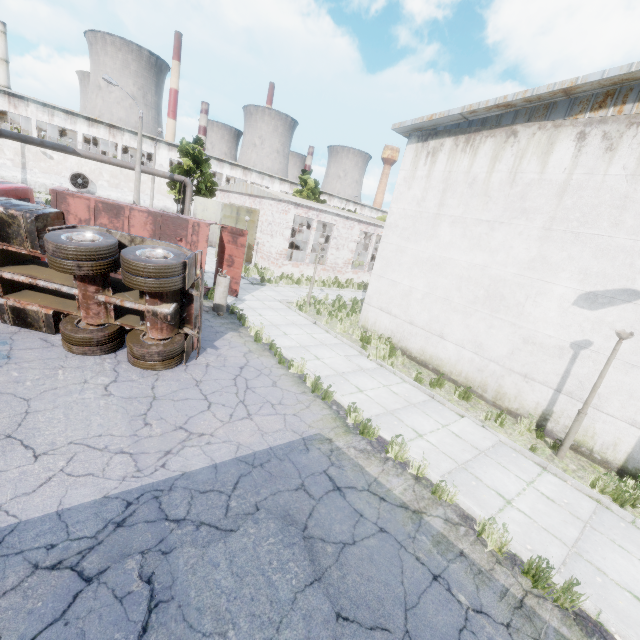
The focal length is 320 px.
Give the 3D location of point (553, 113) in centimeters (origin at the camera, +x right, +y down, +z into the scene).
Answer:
(623, -551, 854)

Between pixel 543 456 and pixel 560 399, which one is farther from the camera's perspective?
pixel 560 399

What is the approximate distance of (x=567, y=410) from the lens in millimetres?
8367

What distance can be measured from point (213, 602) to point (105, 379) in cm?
509

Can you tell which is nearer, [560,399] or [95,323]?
[95,323]

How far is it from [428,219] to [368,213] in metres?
62.3

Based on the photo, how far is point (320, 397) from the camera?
26.4 ft

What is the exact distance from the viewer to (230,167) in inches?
1962

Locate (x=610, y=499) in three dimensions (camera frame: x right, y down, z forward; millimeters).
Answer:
(6099, 3769, 6719)

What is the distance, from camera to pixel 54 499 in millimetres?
4137

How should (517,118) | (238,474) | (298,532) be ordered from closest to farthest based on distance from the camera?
1. (298,532)
2. (238,474)
3. (517,118)

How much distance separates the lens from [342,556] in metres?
4.27

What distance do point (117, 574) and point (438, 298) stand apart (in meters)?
10.6

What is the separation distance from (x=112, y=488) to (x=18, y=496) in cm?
103

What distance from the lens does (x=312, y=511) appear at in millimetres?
4824

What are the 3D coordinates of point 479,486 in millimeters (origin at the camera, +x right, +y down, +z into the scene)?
(3088, 3223, 6195)

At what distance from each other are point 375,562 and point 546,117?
439 inches

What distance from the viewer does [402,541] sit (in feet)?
15.4

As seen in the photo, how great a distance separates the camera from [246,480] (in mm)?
5098

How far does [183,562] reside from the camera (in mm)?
3727

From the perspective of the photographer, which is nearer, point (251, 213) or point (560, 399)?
point (560, 399)

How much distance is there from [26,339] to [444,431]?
10.2 m

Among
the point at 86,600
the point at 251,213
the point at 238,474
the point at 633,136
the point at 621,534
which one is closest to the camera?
the point at 86,600
